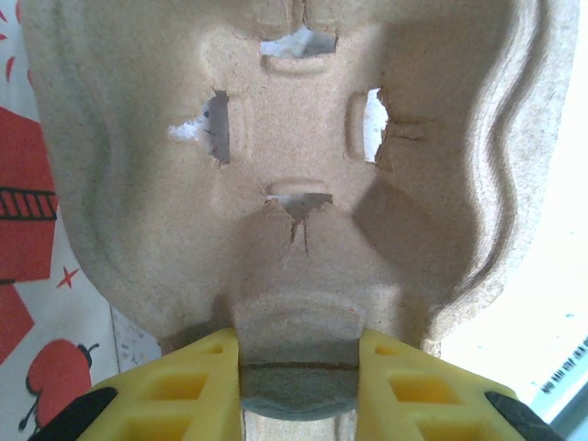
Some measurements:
**Question:** Checking: how far is point [344, 163] from my camera right now? Answer in a sentence.
**Answer:** Relative to the camera, point [344, 163] sits at a depth of 10.9 cm.

**Question:** Could you tell me how far apart point [83, 325] and the pulp cup carrier at [294, 138] really are? Answer in a sentence.
**Answer:** A straight line from point [83, 325] to the pulp cup carrier at [294, 138] would be 9.9 cm long.

**Question:** What's the depth of the pulp cup carrier at [294, 138] in this frame? Answer in a sentence.
**Answer:** The estimated depth of the pulp cup carrier at [294, 138] from the camera is 10.7 cm.

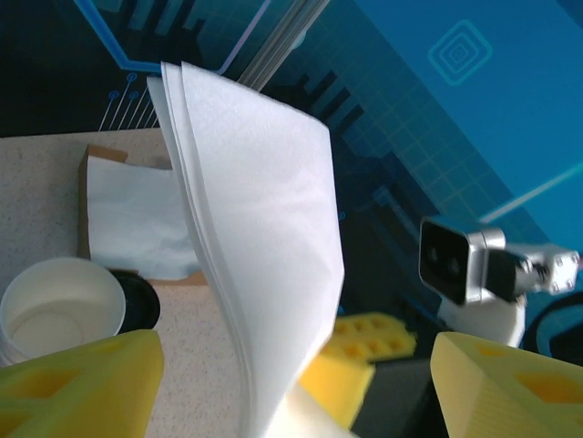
**Question:** Checking: how far is point [173, 406] from my camera right now? Answer in a sentence.
**Answer:** Relative to the camera, point [173, 406] sits at a depth of 46.1 cm.

**Question:** Could you tell me how far apart the napkin at [264, 228] and point [368, 403] really are? Answer in a sentence.
**Answer:** A straight line from the napkin at [264, 228] to point [368, 403] would be 9.9 cm long.

**Question:** What's the depth of the napkin at [264, 228] in this frame? Answer in a sentence.
**Answer:** The estimated depth of the napkin at [264, 228] from the camera is 13.8 cm.

